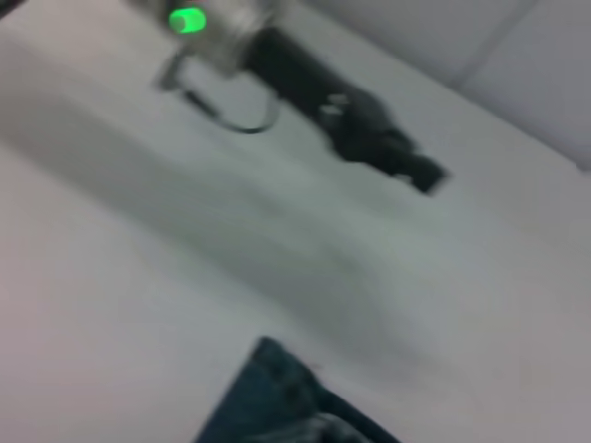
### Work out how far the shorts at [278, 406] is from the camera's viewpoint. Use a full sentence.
The z-distance from the camera to the shorts at [278, 406] is 31.0 cm.

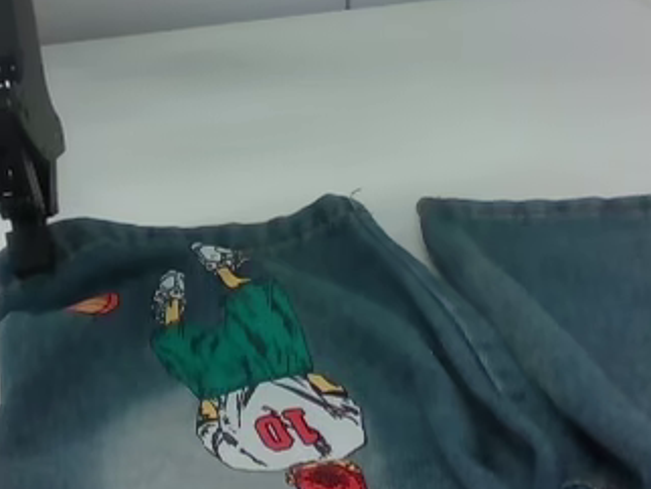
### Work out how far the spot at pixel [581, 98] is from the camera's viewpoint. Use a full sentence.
The z-distance from the camera to the spot at pixel [581, 98] is 71.2 cm.

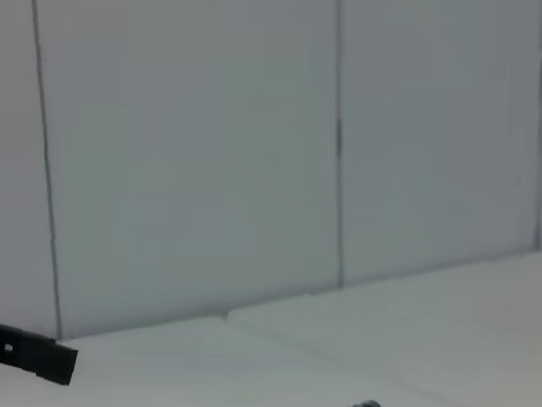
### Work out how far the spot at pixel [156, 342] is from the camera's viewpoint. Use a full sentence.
The z-distance from the camera to the spot at pixel [156, 342] is 87.6 cm.

